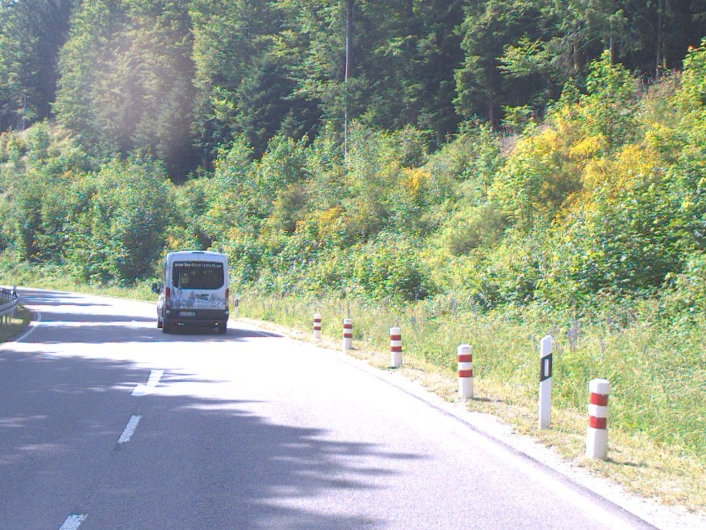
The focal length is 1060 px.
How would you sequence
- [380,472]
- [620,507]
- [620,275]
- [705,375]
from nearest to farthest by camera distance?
[620,507], [380,472], [705,375], [620,275]

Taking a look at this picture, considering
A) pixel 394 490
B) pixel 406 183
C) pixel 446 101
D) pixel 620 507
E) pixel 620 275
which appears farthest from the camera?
pixel 446 101

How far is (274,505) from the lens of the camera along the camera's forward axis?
7624 millimetres

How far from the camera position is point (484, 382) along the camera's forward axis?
57.4 feet

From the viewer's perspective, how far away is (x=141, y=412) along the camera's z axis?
1308 cm

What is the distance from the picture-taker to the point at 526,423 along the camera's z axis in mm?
12199

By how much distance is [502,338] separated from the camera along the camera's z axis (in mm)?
20722

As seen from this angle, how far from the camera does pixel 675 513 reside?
303 inches

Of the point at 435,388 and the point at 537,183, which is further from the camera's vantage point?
the point at 537,183

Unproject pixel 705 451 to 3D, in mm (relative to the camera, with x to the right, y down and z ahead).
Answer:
(3649, 1839, 11125)

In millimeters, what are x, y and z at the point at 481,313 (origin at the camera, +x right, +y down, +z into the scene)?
(2930, 1053, 24334)

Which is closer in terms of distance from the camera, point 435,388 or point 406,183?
point 435,388

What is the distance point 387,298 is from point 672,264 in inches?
606

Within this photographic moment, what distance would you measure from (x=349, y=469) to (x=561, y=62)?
2430 inches

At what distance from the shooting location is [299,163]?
69.7 meters

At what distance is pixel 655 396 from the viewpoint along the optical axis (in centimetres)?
1353

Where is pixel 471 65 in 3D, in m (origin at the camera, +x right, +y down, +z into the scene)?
(7.57, -12.10, 68.41)

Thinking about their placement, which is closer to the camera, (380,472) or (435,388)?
(380,472)

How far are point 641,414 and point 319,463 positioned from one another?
18.1 ft

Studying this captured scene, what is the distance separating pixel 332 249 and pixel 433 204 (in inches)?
231

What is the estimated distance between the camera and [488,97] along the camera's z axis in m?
69.6

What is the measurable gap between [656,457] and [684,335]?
6.99 meters

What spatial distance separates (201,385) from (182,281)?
15.4 m
